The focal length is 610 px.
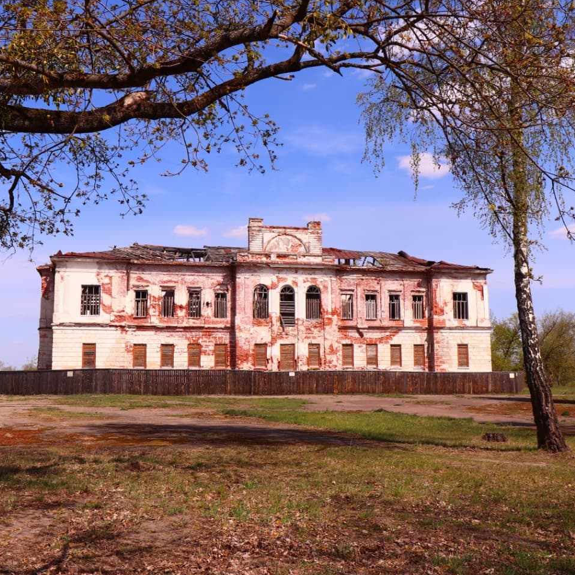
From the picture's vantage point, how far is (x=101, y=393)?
3464cm

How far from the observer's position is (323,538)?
236 inches

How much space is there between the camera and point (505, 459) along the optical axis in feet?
38.9

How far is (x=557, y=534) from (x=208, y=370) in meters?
31.5

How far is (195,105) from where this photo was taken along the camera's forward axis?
25.6 ft

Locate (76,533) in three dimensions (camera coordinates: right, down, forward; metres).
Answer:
(-2.04, 2.39, 6.00)

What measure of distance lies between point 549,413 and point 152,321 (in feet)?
110

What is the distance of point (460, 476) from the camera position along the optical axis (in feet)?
30.5

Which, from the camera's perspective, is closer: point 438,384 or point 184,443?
point 184,443

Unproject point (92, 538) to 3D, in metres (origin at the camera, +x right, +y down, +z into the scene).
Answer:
(-1.85, 2.38, 5.87)

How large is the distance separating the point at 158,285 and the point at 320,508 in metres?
37.4

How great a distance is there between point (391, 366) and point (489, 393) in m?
7.61

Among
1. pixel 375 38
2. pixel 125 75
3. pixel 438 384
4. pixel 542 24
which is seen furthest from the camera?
pixel 438 384

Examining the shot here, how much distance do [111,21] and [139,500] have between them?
19.4ft

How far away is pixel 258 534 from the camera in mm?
6120

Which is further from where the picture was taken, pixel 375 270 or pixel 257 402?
pixel 375 270

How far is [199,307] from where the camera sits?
4394cm

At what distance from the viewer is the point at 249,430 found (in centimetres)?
1645

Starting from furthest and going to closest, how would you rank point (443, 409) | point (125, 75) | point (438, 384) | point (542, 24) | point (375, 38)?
point (438, 384), point (443, 409), point (542, 24), point (375, 38), point (125, 75)

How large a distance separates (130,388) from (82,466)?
2659 centimetres

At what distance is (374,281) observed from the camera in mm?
46482

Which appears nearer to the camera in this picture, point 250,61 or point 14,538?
point 14,538

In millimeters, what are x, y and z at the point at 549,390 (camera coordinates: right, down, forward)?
(5618, 2201, 13196)
